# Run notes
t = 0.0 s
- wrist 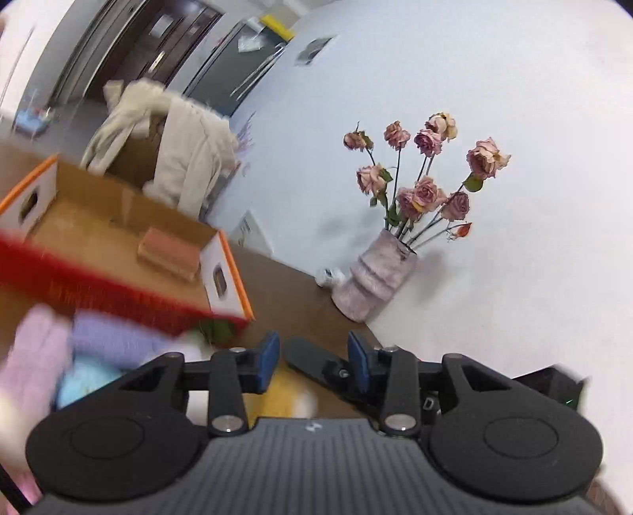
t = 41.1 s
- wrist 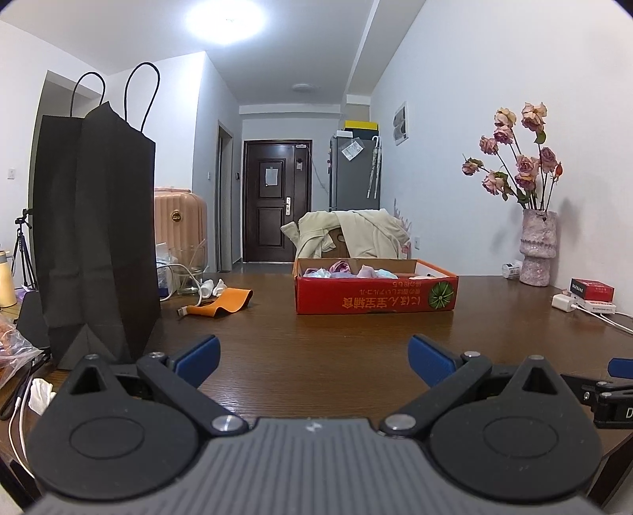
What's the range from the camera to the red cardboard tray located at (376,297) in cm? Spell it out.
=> Fifty-three centimetres.
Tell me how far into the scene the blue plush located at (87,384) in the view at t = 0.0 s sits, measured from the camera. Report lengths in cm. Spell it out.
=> Sixteen centimetres.
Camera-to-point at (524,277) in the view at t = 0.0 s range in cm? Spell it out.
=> Fifty-five centimetres.
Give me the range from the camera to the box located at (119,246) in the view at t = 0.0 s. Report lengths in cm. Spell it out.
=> Thirty-seven centimetres.
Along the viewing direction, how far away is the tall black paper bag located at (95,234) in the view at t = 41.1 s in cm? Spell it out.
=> Twenty-six centimetres.
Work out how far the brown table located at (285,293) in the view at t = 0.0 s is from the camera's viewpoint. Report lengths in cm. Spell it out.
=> Sixty-three centimetres.
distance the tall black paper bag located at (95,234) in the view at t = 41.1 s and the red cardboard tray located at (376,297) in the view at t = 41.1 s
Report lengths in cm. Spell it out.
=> Forty-six centimetres.
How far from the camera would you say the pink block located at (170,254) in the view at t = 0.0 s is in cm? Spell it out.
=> Forty centimetres.
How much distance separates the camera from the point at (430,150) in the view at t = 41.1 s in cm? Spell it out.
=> One hundred seventy-six centimetres.
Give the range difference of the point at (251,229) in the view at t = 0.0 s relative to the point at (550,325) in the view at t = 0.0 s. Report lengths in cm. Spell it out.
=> Ninety-seven centimetres.
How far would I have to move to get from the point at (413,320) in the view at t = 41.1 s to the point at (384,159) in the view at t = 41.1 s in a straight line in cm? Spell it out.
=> Two hundred seventy-nine centimetres.
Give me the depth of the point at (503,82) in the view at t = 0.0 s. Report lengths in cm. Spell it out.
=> Sixty-nine centimetres.
